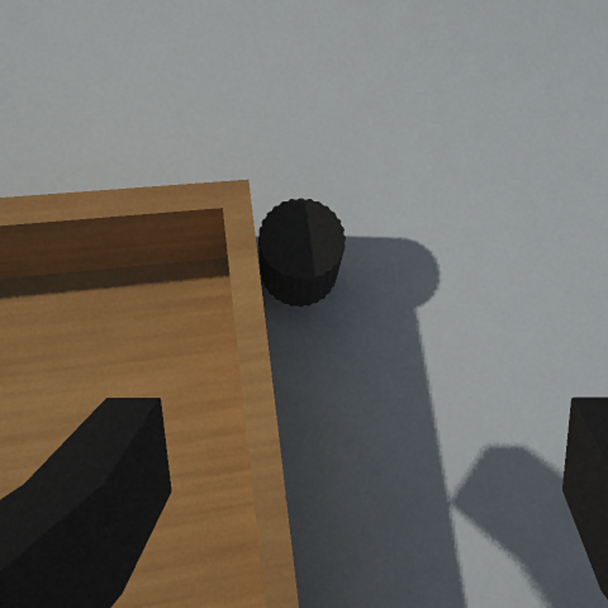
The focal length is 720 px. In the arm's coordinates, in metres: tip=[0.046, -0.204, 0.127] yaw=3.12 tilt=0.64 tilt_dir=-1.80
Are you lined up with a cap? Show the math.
Cap: at (300, 251)
Where the gripper would land, going straight down: (334, 468)
Error right in the image ≈ -0.011 m
Error up in the image ≈ 0.054 m
Image right, in the arm's axes = (cos(yaw), sin(yaw)) = (cos(3.12), sin(3.12)) = (-1.000, 0.022)
Image up, in the arm's axes = (-sin(yaw), cos(yaw)) = (-0.022, -1.000)
Move = error right · image right + error up · image up = -0.011 · (-1.000, 0.022) + 0.054 · (-0.022, -1.000) = (0.010, -0.054) m
Target = tip + move = (0.046, -0.204) + (0.010, -0.054) = (0.056, -0.258) m
Distance to move = √(0.010² + (-0.054)²) = 0.055 m
Lined up (within 0.02 m)? 0.055 ≥ 0.02, so no
